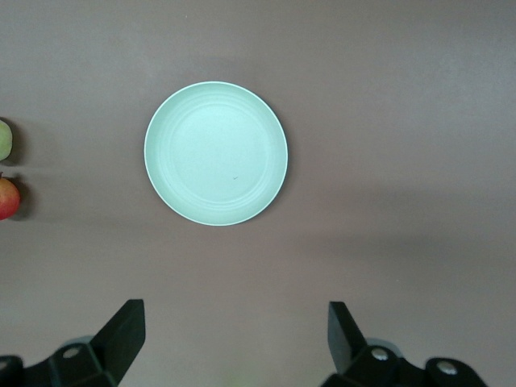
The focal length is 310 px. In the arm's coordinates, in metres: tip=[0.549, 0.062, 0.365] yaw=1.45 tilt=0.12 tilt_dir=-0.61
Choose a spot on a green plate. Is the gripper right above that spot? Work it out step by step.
Green plate: at (216, 153)
Going straight down, the gripper lands at: (263, 184)
Gap right in the image ≈ -0.077 m
Gap up in the image ≈ 0.050 m
Image right, in the arm's axes = (cos(yaw), sin(yaw)) = (cos(1.45), sin(1.45)) = (0.121, 0.993)
Image up, in the arm's axes = (-sin(yaw), cos(yaw)) = (-0.993, 0.121)
Move = gap right * image right + gap up * image up = -0.077 * (0.121, 0.993) + 0.050 * (-0.993, 0.121) = (-0.059, -0.070) m
Goal = tip + move = (0.549, 0.062) + (-0.059, -0.070) = (0.490, -0.008) m
Length of the move = sqrt((-0.059)^2 + (-0.070)^2) = 0.092 m
Lined up (within 0.02 m)? 0.092 >= 0.02, so no
